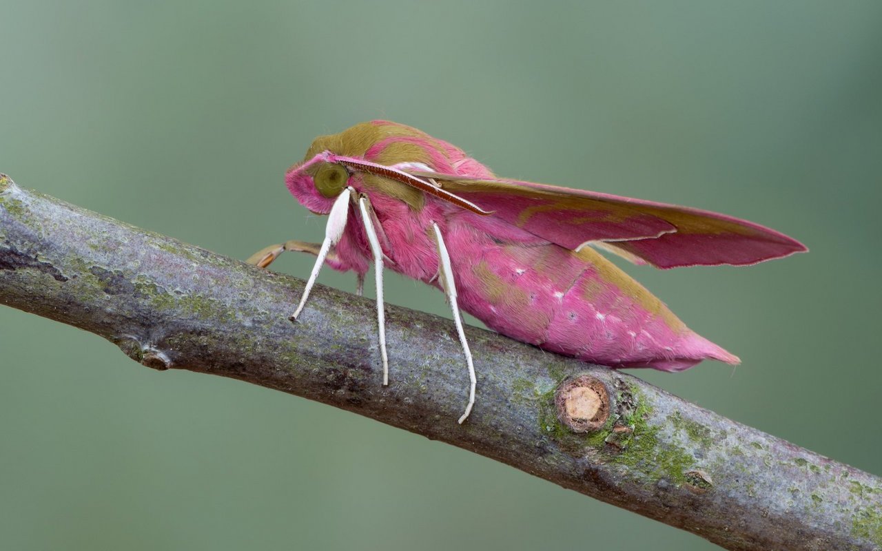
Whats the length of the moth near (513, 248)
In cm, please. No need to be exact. close to 4 cm
